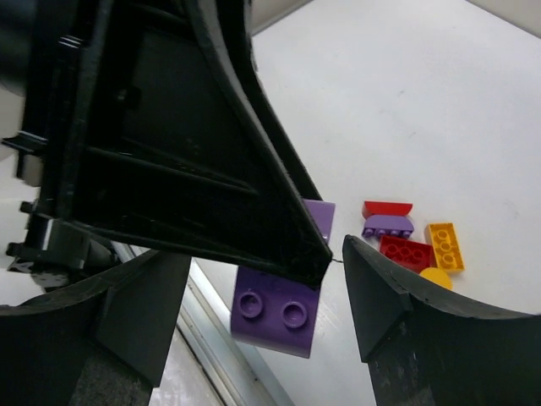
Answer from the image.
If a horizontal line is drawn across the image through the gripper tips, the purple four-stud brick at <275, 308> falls below it.
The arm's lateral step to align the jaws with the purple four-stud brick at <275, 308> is 0.2 inches right.
